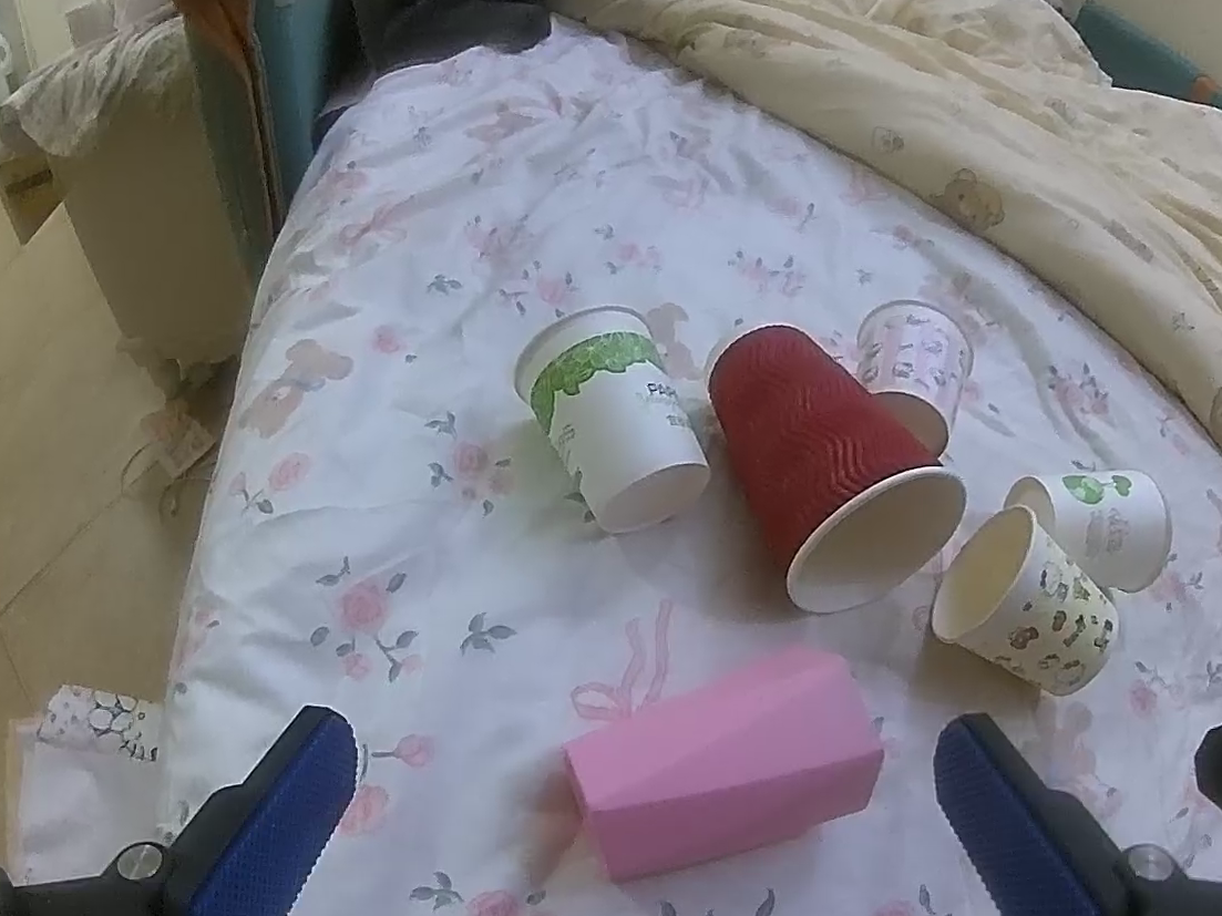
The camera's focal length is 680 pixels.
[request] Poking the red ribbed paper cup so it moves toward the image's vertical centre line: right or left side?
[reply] right
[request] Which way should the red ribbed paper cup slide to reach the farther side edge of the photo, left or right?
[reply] left
